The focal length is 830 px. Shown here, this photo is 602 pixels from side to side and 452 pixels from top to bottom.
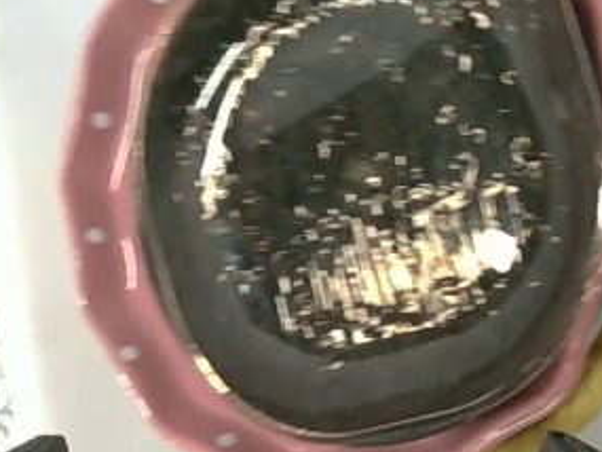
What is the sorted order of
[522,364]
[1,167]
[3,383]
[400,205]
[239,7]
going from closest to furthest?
[522,364] < [400,205] < [239,7] < [1,167] < [3,383]

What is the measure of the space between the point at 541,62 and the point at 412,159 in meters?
0.04

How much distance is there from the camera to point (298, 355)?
245 millimetres

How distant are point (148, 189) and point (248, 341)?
6.1 centimetres

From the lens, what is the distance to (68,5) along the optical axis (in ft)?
1.20

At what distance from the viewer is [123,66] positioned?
0.29 m

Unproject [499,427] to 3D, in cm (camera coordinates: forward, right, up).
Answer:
(21.5, 5.3, -5.3)

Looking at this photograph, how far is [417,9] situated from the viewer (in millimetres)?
227

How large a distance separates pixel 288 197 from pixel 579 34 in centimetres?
9.3

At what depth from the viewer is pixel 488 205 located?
21.7 centimetres

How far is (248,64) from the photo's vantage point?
10.19 inches

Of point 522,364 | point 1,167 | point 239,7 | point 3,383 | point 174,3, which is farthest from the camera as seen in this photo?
point 3,383

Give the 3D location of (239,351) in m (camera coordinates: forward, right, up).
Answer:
(0.254, -0.019, -0.039)

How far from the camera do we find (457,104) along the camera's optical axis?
222 millimetres

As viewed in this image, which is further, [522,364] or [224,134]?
[224,134]

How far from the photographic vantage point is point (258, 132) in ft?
0.85

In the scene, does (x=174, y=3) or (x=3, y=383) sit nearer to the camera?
(x=174, y=3)

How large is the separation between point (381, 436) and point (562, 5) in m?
0.12

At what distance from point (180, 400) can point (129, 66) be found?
0.12 meters

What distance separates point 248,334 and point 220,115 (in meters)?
0.07

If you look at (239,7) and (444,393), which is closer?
(444,393)

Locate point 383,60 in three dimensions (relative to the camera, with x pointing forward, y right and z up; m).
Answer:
(0.236, 0.023, 0.045)

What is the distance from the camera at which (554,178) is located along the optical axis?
20.6 centimetres
